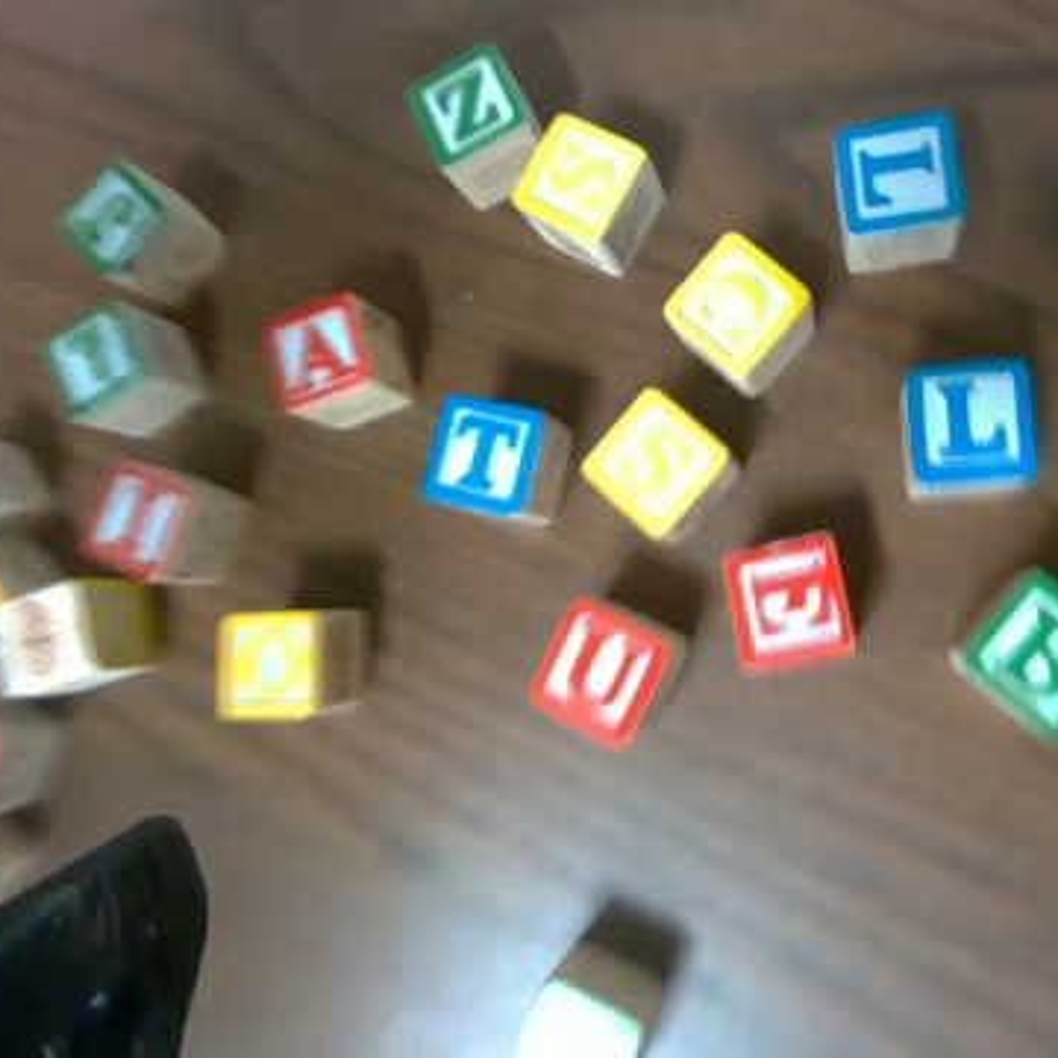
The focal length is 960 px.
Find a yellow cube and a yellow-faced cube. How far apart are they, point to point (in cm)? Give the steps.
Yellow cube: pixel (656, 468), depth ≈ 25.5 cm
Yellow-faced cube: pixel (586, 195), depth ≈ 26.6 cm
Offset across the image ≈ 8.0 cm
Depth offset = 26.6 - 25.5 = 1.1 cm
Distance = sqrt(offset across the image^2 + depth offset^2) = sqrt(8.0^2 + 1.1^2) = 8.1 cm
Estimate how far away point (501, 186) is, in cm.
29.5
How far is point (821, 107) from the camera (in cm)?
28.6
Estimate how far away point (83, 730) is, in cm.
31.8
